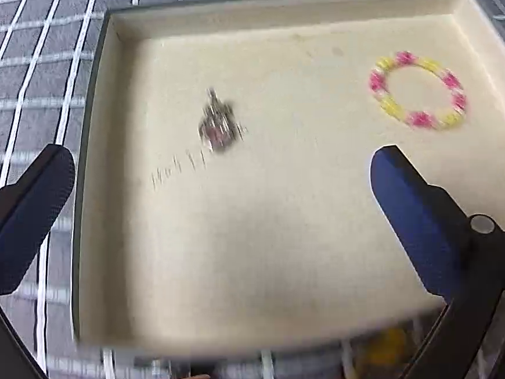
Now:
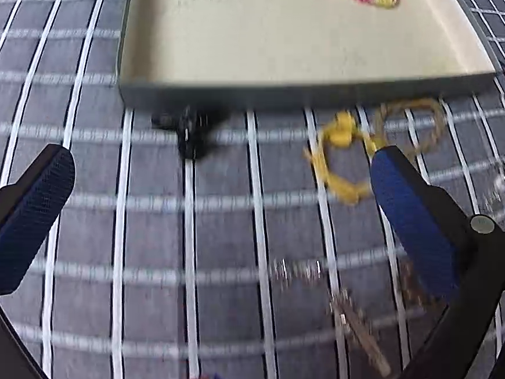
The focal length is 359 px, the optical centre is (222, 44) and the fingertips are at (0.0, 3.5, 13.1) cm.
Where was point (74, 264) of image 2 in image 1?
out of view
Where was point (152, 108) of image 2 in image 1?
[135, 349]
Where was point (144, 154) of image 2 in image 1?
out of view
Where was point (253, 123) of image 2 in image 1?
[270, 355]
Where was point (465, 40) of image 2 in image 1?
out of view
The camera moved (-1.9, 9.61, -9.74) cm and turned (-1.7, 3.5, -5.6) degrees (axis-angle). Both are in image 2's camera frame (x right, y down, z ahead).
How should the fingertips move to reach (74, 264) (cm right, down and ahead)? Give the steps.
In image 1: out of view, so can't triangulate
Depth ≈ 15.7 cm
Right of the camera ≈ -8.1 cm
Down from the camera ≈ 12.0 cm
From the fingertips = (right, down, depth) − fingertips = (-8.1, 12.0, 15.7) − (0.0, 3.5, 13.1) = (-8.1, 8.5, 2.6) cm
Between the fingers? no
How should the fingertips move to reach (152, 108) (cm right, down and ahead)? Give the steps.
In image 1: (135, 349)
Lens distortion: too large to triangulate
Depth ≈ 21.9 cm
Right of the camera ≈ -4.4 cm
Down from the camera ≈ 4.0 cm
From the fingertips = (right, down, depth) − fingertips = (-4.4, 4.0, 21.9) − (0.0, 3.5, 13.1) = (-4.4, 0.5, 8.8) cm
Between the fingers? no
